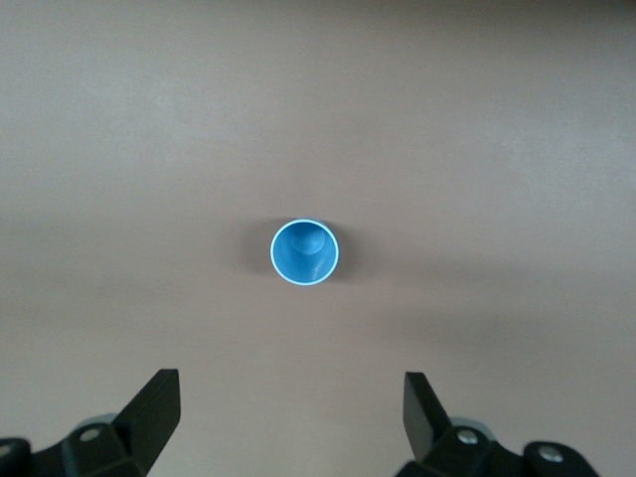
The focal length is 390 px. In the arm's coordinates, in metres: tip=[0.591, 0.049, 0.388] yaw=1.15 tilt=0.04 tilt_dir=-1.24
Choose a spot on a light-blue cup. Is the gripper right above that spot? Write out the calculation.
Light-blue cup: pixel (305, 252)
Going straight down, the gripper lands at: (318, 242)
Gap right in the image ≈ -0.019 m
Gap up in the image ≈ -0.015 m
Image right, in the arm's axes = (cos(yaw), sin(yaw)) = (cos(1.15), sin(1.15)) = (0.408, 0.913)
Image up, in the arm's axes = (-sin(yaw), cos(yaw)) = (-0.913, 0.408)
Move = gap right * image right + gap up * image up = -0.019 * (0.408, 0.913) + (-0.015) * (-0.913, 0.408) = (0.006, -0.023) m
New position = tip + move = (0.591, 0.049) + (0.006, -0.023) = (0.597, 0.026) m
Distance to move = sqrt(0.006^2 + (-0.023)^2) = 0.024 m
Lined up (within 0.02 m)? 0.024 >= 0.02, so no
